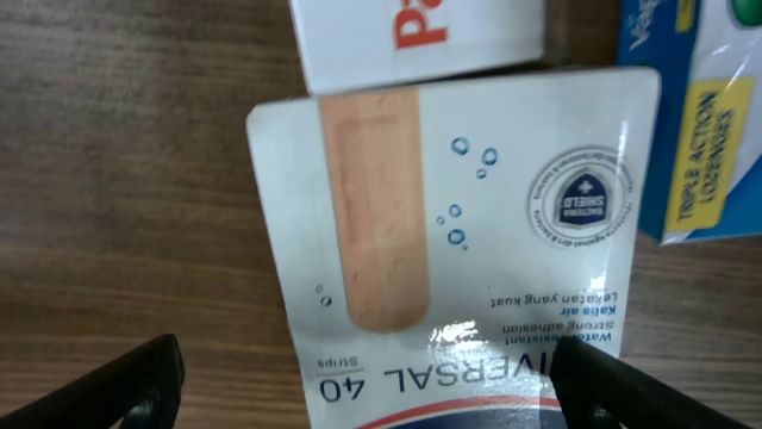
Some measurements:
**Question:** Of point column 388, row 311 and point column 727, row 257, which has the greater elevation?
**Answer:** point column 388, row 311

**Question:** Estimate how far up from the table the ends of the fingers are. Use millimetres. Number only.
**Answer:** 33

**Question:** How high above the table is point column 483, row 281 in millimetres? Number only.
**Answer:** 33

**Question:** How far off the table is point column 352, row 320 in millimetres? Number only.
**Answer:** 33

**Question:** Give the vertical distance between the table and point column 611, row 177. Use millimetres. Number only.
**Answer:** 33

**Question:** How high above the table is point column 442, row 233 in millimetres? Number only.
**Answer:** 33

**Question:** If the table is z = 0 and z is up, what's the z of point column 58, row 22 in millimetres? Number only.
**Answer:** 0

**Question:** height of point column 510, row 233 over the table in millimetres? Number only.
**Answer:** 33

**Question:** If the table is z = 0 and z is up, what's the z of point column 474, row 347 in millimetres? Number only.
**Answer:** 34

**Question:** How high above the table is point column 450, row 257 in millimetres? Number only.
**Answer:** 33

